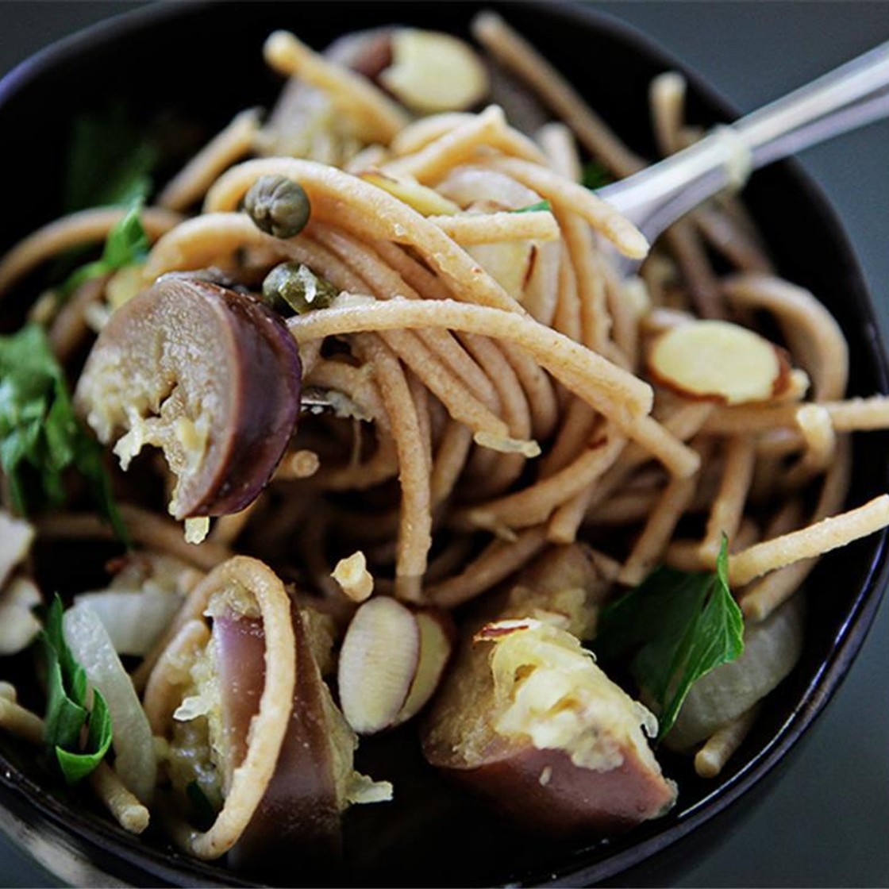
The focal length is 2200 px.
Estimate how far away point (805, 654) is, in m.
0.292
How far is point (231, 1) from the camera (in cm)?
34.0
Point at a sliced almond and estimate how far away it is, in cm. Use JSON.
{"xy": [718, 363], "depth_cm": 30.4}
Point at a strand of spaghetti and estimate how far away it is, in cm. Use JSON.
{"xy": [499, 325], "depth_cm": 27.4}
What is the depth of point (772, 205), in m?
0.335
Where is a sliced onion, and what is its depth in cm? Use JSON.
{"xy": [116, 697], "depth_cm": 28.4}
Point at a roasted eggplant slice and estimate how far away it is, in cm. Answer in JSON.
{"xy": [252, 713], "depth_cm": 26.9}
